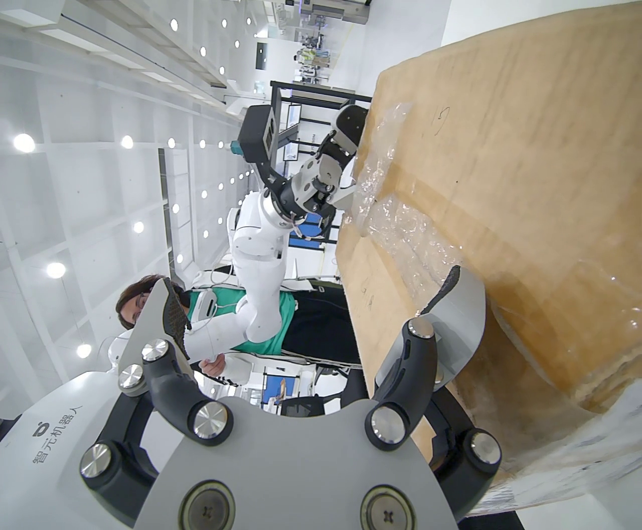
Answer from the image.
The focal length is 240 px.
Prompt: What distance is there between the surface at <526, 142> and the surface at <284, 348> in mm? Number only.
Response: 1260

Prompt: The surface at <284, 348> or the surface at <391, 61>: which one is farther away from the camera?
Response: surface at <391, 61>

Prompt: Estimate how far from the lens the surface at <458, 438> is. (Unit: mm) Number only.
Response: 72

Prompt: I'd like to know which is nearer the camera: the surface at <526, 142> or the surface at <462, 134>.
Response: surface at <526, 142>

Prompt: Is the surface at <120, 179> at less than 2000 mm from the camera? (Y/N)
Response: N

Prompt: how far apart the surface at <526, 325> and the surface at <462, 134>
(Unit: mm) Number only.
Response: 102

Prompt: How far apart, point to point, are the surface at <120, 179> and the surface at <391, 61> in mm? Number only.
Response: 4109

